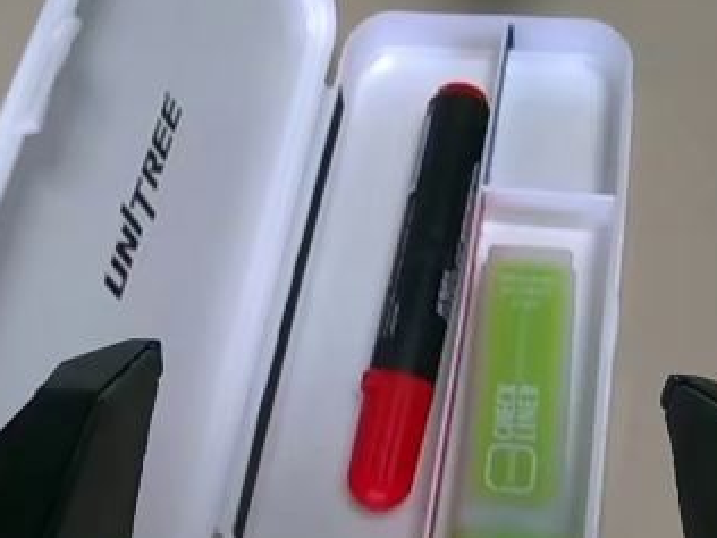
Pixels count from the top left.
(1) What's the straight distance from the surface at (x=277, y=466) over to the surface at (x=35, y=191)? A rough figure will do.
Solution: around 9 cm
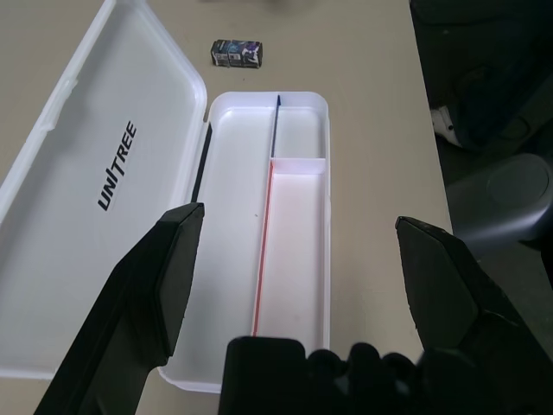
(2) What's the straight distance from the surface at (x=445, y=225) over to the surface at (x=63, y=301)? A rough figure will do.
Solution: around 21 cm
